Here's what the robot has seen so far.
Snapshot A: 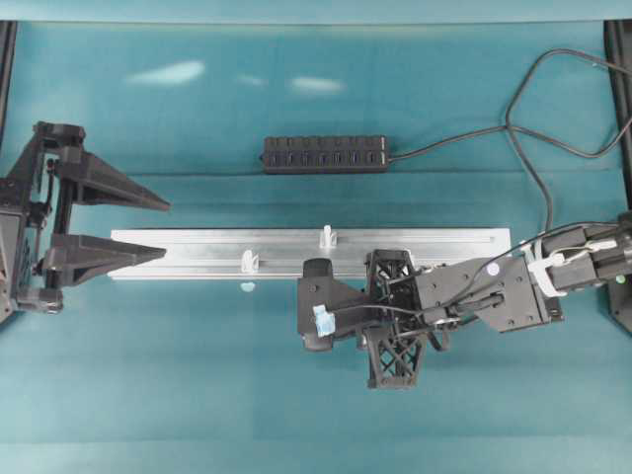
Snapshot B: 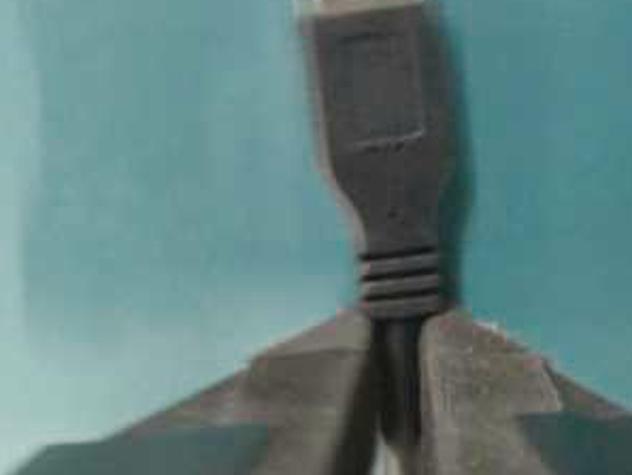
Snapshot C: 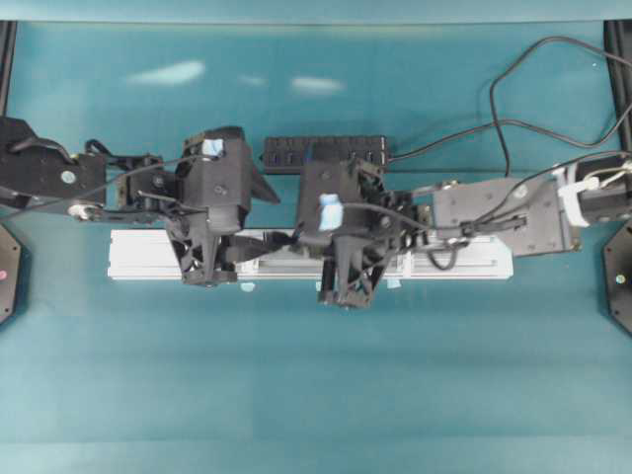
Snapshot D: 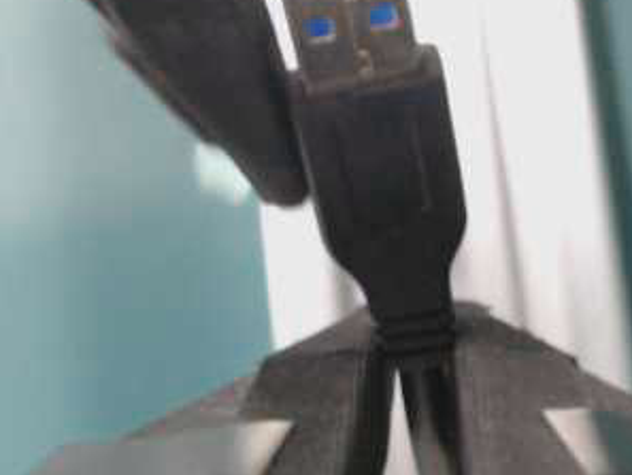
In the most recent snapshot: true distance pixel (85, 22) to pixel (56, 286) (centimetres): 5.6
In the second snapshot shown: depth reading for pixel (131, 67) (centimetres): 15.5
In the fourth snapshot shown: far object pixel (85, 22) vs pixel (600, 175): pixel (85, 22)
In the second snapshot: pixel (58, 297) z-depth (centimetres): 16.5
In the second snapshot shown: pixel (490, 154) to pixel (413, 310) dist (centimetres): 2.0
